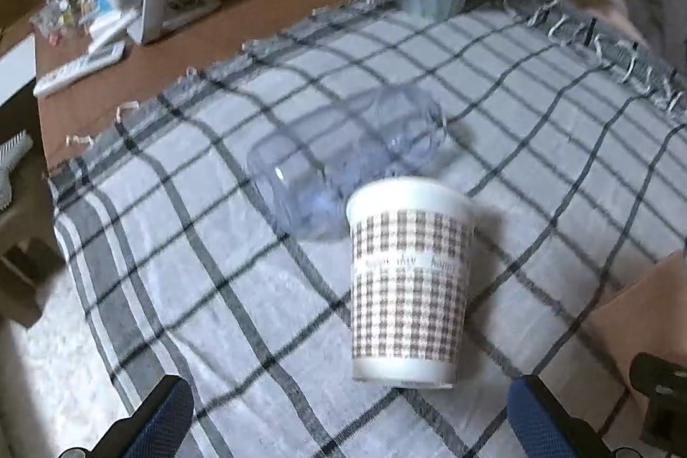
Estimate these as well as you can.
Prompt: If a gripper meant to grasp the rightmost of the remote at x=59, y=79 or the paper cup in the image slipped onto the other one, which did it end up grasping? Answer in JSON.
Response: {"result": "the remote"}

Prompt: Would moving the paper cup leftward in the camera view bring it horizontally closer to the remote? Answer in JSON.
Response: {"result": "yes"}

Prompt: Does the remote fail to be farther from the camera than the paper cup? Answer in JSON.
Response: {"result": "no"}

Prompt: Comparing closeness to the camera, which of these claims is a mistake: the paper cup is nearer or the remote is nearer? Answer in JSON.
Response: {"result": "the remote is nearer"}

